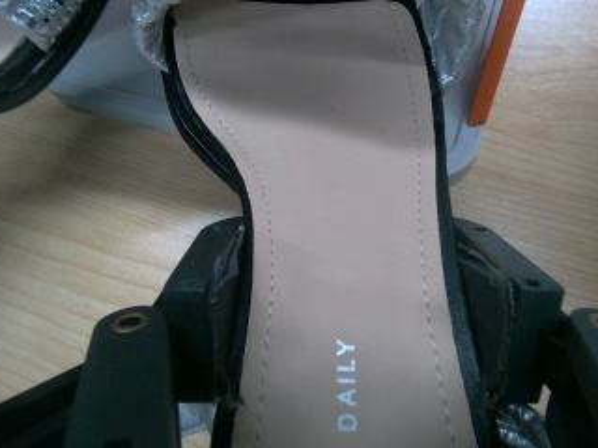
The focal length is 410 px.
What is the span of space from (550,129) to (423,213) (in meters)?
0.124

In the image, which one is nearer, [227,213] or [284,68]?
[284,68]

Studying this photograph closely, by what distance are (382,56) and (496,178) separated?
9.7 centimetres

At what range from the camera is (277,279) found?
0.267ft

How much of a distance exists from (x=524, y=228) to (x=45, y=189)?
0.230 metres

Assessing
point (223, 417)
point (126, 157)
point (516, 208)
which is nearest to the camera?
point (223, 417)

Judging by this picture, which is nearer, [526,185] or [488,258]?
[488,258]

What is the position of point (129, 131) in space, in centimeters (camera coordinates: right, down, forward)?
(-9.0, -5.0, 21.9)

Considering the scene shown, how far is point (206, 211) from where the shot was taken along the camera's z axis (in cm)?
19.1

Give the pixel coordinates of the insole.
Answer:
(342, 232)

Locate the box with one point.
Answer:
(116, 84)

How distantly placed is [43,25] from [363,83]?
0.110m

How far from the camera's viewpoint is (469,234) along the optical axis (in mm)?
86

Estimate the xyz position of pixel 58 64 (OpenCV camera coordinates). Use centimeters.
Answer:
(-8.5, -5.7, 14.5)

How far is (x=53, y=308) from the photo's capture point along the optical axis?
0.188 metres

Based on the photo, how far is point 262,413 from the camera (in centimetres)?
6.6

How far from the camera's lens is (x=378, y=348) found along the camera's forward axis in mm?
72

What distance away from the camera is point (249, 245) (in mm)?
86

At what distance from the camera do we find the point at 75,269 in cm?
19.3
